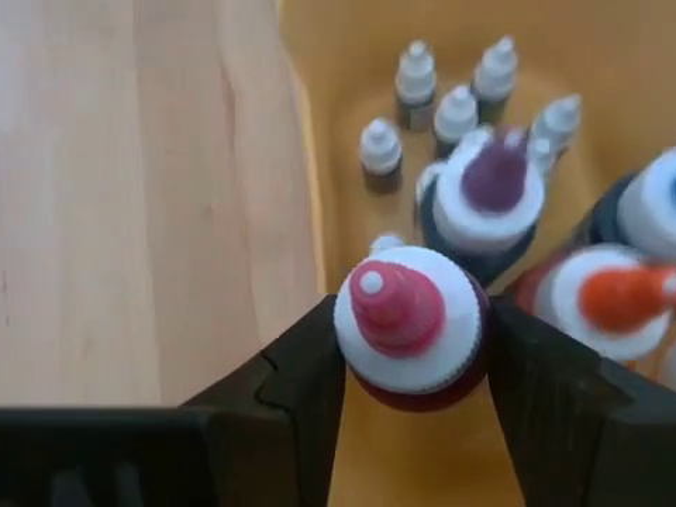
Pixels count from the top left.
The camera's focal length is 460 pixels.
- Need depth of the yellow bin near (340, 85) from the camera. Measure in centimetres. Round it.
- 21 cm.
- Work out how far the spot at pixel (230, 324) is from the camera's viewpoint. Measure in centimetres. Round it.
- 21 cm.
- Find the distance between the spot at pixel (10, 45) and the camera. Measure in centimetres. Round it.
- 28 cm.
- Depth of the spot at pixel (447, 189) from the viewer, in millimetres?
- 114 mm.
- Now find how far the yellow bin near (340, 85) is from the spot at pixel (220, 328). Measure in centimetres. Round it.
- 12 cm.
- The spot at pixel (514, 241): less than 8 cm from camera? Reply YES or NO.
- NO.
